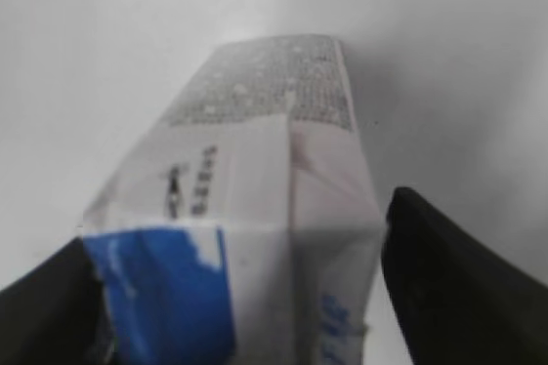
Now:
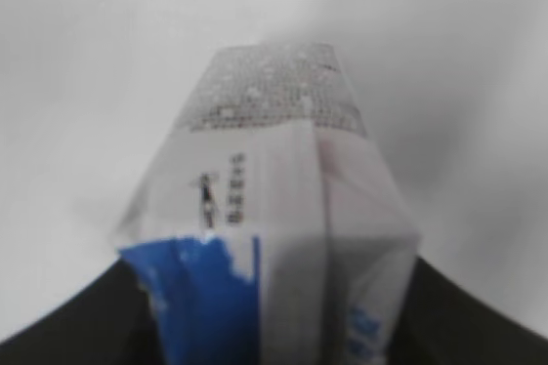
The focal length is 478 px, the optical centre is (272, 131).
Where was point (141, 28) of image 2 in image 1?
[103, 28]
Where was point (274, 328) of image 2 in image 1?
moved
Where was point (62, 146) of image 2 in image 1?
[10, 174]
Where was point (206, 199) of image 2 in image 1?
moved
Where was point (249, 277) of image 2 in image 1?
moved
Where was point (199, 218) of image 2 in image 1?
moved
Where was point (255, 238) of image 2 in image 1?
moved
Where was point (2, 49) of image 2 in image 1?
out of view
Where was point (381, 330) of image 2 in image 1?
on the gripper
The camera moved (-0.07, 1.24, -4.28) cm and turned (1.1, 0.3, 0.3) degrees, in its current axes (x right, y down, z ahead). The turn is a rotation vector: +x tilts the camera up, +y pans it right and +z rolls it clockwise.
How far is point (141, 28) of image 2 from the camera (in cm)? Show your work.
Same point in image 1: (103, 28)
Lens distortion: small
Corrected for the turn = (103, 28) rotated by (-1.1, -0.3, -0.3) degrees = (100, 38)
Shift in x = 100 − 141 = -41 px
Pixels from centre = 100 − 272 = -172 px
Depth = (focal length × move right − pixels from centre × move ahead) / shift = (478 × (-0.07) − (-172) × (-4.28)) / (-41) = (-33.46 − 736.16) / (-41) = -769.62 / (-41) = 18.8 cm
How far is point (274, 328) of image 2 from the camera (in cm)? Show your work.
Same point in image 1: it moved, so can't triangulate
Estimated depth ≈ 6.7 cm
